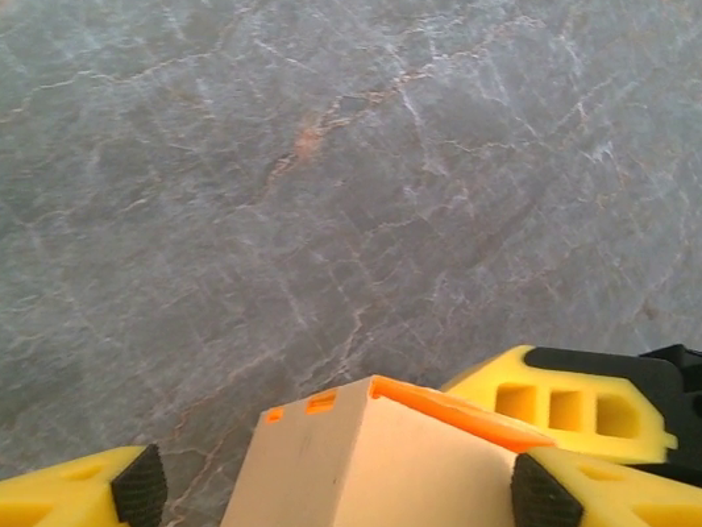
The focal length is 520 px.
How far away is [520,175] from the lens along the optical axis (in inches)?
10.98

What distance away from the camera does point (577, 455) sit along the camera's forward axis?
0.277 feet

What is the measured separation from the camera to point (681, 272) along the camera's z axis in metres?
0.35

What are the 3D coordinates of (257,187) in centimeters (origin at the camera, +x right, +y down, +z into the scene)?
(-3.5, -2.8, 19.5)

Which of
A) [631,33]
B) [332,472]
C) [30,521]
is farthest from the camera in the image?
[631,33]

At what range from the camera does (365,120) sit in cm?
23.0

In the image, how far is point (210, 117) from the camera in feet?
0.62

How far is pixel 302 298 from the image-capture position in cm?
19.6

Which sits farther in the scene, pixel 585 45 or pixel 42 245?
pixel 585 45

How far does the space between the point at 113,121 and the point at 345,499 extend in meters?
0.14

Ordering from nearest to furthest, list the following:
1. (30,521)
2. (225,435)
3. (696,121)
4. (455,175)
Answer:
1. (30,521)
2. (225,435)
3. (455,175)
4. (696,121)

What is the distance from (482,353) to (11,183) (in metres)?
0.20

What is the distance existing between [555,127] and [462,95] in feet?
0.23

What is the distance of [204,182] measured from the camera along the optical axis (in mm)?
184

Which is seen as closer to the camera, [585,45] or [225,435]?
[225,435]

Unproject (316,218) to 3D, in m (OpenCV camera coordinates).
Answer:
(-0.014, -0.018, 0.206)

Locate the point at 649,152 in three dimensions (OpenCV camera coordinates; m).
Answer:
(0.200, -0.075, 0.356)

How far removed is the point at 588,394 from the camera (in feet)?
0.44

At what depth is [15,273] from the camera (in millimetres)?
147

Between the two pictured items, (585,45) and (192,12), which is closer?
(192,12)

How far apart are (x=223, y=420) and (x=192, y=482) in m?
0.02

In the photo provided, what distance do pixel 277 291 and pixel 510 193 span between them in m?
0.14

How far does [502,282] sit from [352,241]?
0.284 ft
